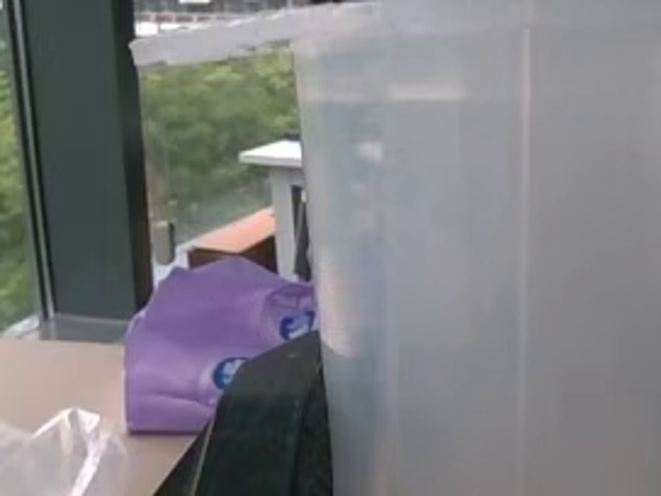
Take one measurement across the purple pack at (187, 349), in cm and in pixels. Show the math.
Actual size ≈ 9.7 cm
Edges: (127, 404), (274, 273)
Apparent size = √((274 − 127)² + (404 − 273)²) = 197 px
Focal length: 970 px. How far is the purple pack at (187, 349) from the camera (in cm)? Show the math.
Depth = focal length × actual size ÷ apparent size = 970 × 9.7 ÷ 197 = 47.8 cm
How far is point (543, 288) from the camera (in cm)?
7.0
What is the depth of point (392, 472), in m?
0.078
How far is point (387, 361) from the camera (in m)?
0.075
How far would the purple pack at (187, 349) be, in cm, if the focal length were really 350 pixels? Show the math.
Depth = focal length × actual size ÷ apparent size = 350 × 9.7 ÷ 197 = 17.2 cm
